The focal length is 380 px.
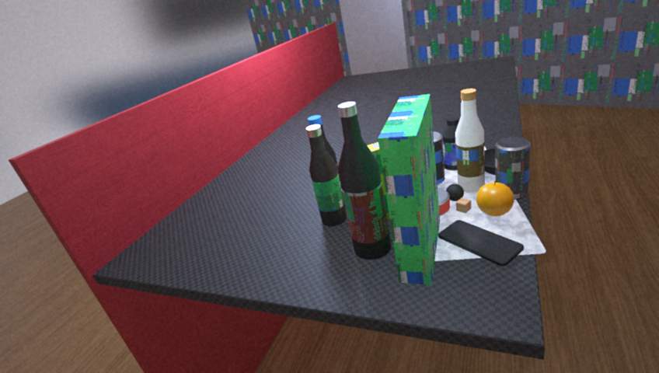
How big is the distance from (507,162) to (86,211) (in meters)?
0.942

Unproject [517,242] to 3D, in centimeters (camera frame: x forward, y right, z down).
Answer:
(69.0, 34.0, 10.2)

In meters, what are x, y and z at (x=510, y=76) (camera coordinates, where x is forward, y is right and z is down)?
(1.625, 0.774, -0.469)

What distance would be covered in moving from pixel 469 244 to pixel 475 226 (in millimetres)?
59

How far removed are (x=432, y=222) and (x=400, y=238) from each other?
0.299ft

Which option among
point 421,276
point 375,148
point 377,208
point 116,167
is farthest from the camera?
point 116,167

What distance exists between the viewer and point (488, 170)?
90.6cm

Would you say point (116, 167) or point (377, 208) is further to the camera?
point (116, 167)

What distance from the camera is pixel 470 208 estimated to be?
2.697 ft

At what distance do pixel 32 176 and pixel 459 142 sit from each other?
2.957 ft

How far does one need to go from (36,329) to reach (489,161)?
234.8 cm

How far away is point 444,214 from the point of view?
0.821 meters

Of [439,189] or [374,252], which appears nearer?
[374,252]

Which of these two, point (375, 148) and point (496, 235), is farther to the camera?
point (375, 148)

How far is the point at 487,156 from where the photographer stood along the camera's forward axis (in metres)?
0.976

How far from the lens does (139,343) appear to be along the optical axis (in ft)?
3.328

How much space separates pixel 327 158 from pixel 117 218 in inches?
22.15

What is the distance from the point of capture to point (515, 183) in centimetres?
80.2

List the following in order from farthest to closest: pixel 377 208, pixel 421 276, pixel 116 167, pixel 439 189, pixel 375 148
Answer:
pixel 116 167 → pixel 439 189 → pixel 375 148 → pixel 377 208 → pixel 421 276

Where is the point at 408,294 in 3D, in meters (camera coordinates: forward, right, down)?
(0.644, 0.134, 0.182)

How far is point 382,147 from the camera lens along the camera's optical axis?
551 millimetres

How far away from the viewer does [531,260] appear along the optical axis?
656 mm

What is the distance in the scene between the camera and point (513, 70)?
1.700 meters
